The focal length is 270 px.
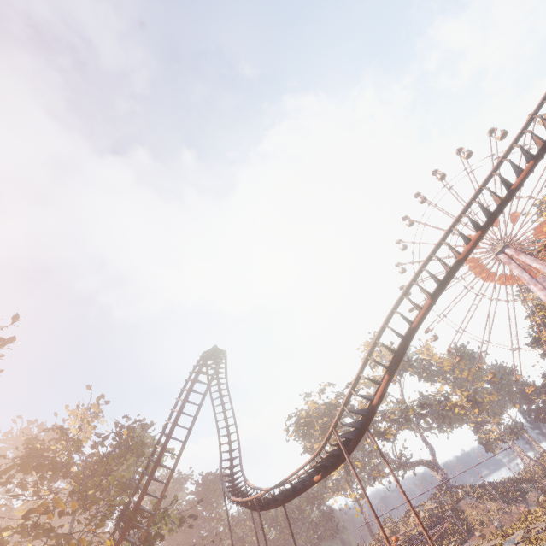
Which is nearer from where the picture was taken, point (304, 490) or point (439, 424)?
point (304, 490)

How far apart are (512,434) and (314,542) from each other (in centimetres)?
5524

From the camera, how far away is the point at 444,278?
14519mm

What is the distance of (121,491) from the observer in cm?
2197

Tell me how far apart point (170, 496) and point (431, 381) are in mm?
79672

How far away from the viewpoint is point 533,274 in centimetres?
4369

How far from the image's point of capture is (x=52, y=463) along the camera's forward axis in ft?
66.8

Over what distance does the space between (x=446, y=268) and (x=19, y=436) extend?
79603mm

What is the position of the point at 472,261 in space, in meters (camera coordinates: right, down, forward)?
(36.59, -1.95, 50.14)

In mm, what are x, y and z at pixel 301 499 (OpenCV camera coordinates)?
(7033, 56281, 67783)

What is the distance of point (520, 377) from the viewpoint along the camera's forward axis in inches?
1761

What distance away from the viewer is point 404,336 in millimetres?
14273

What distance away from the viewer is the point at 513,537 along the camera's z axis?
89.7 ft

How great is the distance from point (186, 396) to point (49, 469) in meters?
10.4

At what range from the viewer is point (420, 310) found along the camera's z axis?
1458 centimetres

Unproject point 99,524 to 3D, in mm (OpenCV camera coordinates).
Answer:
(-11507, 16714, 18177)

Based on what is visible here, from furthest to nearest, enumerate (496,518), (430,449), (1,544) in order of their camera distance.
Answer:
(430,449) → (496,518) → (1,544)

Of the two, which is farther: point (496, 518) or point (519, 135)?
point (496, 518)

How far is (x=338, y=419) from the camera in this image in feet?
47.7

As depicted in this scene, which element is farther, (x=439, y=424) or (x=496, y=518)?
(x=439, y=424)

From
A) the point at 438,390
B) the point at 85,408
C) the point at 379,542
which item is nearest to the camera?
the point at 85,408

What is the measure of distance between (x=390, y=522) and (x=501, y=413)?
41.7m

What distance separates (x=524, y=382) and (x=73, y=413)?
9604 cm
